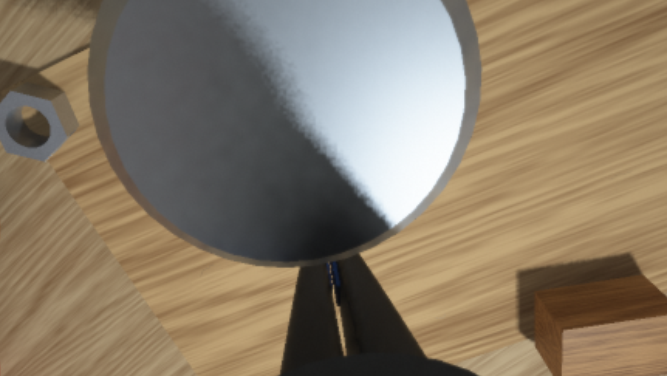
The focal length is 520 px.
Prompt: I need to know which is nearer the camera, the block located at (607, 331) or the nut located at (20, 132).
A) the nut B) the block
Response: A)

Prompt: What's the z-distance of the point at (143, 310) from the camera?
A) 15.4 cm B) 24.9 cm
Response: B)

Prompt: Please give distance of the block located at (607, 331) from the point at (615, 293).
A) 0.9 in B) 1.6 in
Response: A)

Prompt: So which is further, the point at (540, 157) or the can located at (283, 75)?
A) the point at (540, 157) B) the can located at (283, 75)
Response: A)

